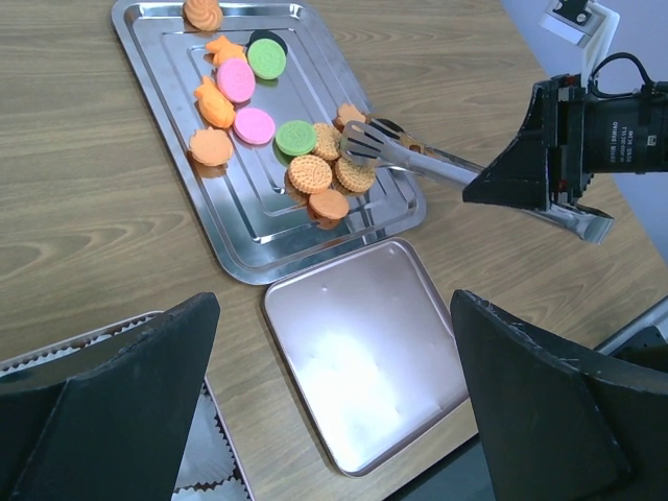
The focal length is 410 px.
gripper aperture needed for the cookies? A rough figure will do. Don't use digits. Forty-six millimetres
Kindly provide the distance between the cookies at pixel [310, 173] and the steel tray at pixel [251, 214]. A rough figure will do. Don't use digits. Seventy-eight millimetres
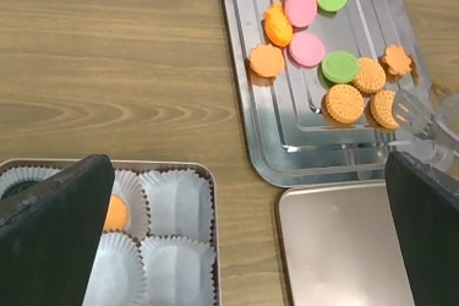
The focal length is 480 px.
Kindly provide the distance between the cookies at pixel [306, 48] and the small box at pixel [217, 277]. A rough figure will do. Don't use digits. Two hundred eighty-five millimetres
